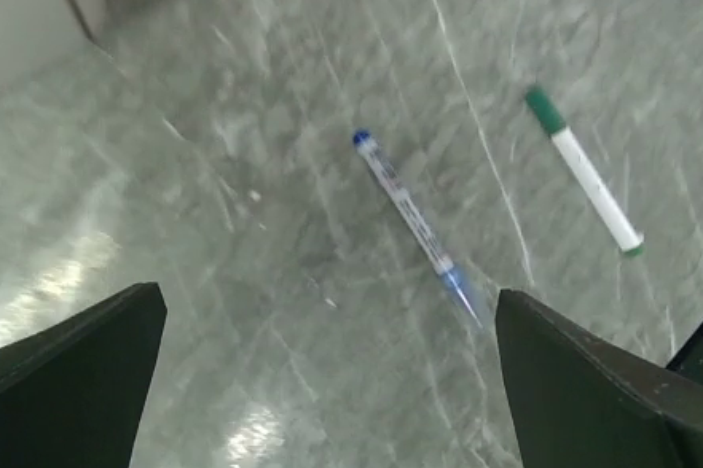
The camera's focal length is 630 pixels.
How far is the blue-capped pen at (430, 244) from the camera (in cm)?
36.9
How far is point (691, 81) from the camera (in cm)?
41.6
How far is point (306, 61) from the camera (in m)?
0.349
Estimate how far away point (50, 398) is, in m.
0.094
